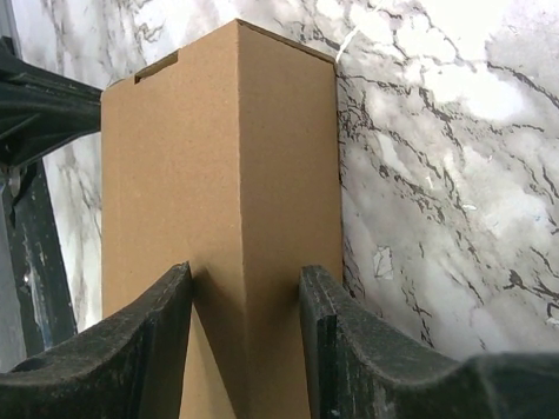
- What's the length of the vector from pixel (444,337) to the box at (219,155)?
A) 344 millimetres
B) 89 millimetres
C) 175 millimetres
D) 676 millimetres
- B
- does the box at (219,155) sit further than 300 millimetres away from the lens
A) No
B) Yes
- A
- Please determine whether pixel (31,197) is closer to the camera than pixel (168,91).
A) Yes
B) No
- B
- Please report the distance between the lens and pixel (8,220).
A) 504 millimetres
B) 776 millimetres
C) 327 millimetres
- A
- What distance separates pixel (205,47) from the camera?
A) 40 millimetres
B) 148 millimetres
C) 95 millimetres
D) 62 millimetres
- B
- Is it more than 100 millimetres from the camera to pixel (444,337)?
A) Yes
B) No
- A
